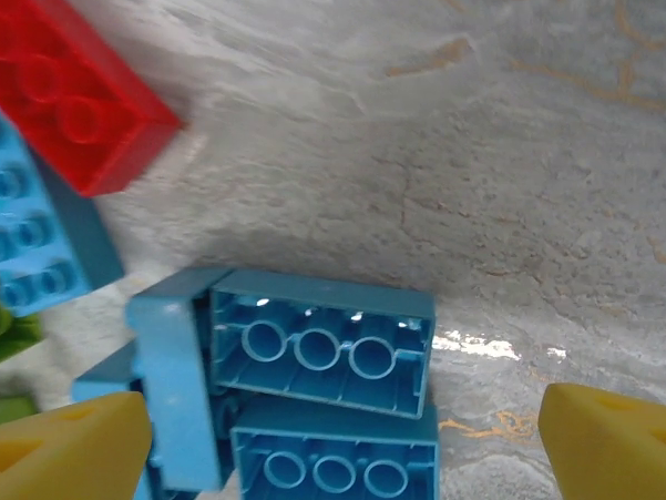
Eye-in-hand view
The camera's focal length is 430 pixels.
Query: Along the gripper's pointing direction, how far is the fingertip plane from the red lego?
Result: About 58 mm.
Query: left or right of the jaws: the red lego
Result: Left.
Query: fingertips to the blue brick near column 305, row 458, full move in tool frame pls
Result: Left: 12 mm, then down: 47 mm, then forward: 25 mm.
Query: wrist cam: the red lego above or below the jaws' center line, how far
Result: Up: 55 mm.
